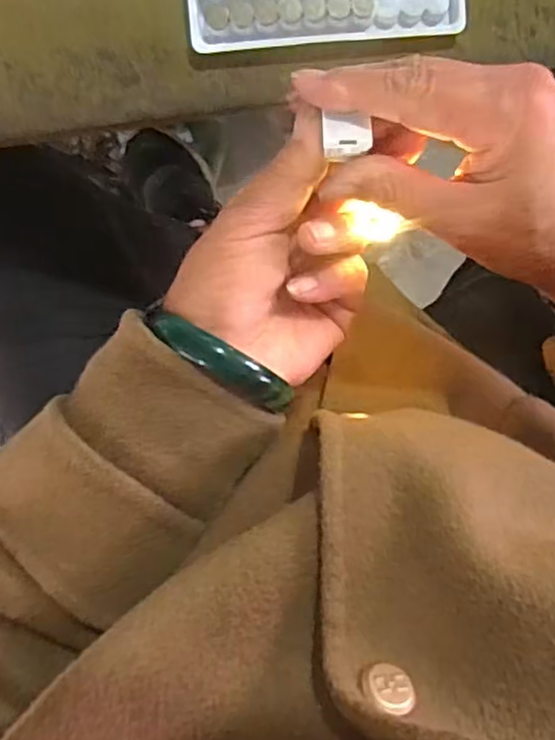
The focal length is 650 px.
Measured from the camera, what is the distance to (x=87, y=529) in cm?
25.0

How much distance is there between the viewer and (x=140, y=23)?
11.99 inches

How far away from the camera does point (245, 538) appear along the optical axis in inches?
8.80

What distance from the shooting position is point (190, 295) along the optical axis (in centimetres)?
25.5

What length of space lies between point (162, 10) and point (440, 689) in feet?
0.999

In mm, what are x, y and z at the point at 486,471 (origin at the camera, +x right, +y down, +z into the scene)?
(75, 36, 231)

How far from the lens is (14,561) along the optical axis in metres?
0.264

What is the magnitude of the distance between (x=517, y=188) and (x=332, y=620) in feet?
0.537

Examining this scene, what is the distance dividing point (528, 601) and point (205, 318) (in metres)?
0.148

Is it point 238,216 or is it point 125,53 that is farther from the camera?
point 125,53

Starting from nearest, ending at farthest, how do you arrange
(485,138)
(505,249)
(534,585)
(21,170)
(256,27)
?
(534,585)
(485,138)
(505,249)
(256,27)
(21,170)

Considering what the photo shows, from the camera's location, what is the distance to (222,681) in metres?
0.205

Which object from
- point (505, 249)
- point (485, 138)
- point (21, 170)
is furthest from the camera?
point (21, 170)

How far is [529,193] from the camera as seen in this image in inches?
9.10

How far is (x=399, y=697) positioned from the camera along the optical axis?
0.192 meters

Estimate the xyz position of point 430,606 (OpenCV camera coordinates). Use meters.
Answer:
(0.048, 0.073, 0.204)

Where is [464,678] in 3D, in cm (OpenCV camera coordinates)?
(5.6, 9.1, 19.5)

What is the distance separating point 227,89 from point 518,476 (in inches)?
8.68

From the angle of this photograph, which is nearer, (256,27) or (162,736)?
(162,736)

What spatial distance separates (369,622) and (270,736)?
0.140 ft

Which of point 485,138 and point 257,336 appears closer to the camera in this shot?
point 485,138

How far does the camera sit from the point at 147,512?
0.840 feet

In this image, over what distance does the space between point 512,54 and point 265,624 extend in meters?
0.276
